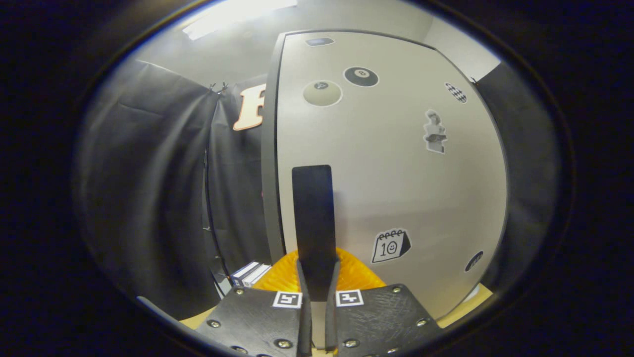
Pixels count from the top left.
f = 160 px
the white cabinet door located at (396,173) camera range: 15.6 centimetres
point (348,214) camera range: 15.8 centimetres
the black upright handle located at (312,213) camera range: 11.6 centimetres
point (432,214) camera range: 15.3 centimetres
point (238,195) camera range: 79.5 centimetres
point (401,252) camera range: 15.4 centimetres
